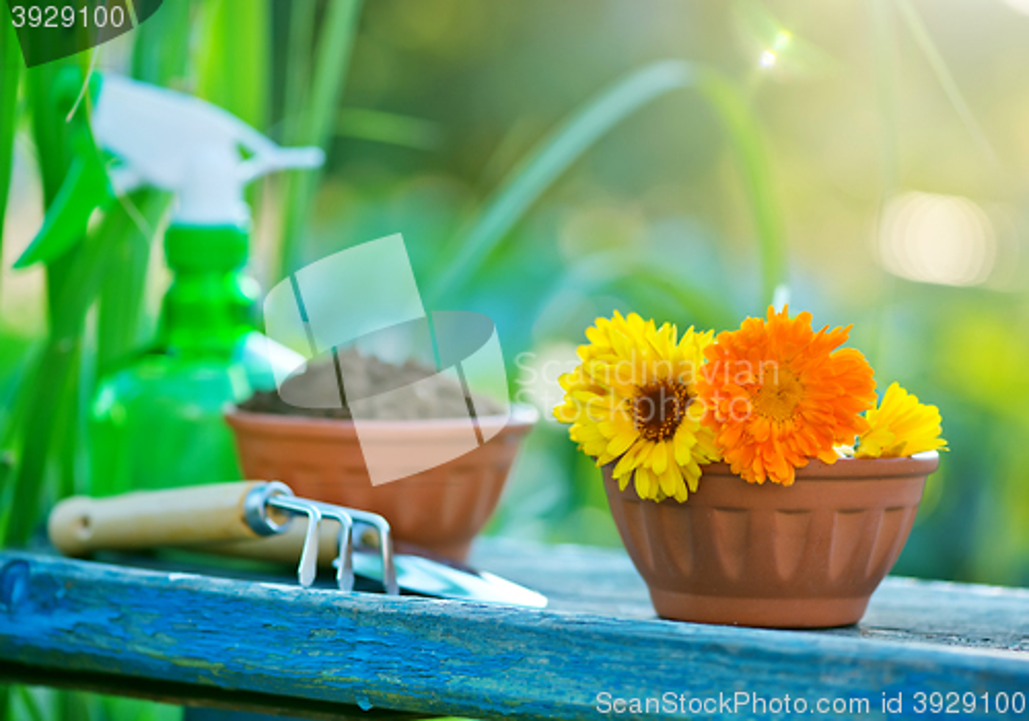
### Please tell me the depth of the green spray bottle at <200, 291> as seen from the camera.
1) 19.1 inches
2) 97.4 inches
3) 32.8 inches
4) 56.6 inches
3

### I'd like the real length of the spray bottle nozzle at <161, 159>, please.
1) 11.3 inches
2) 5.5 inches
2

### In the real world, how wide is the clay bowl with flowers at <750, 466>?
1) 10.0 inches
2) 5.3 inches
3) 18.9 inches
2

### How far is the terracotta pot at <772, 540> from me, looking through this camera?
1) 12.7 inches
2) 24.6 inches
2

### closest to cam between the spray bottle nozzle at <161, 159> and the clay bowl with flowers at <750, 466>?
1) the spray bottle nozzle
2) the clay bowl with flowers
2

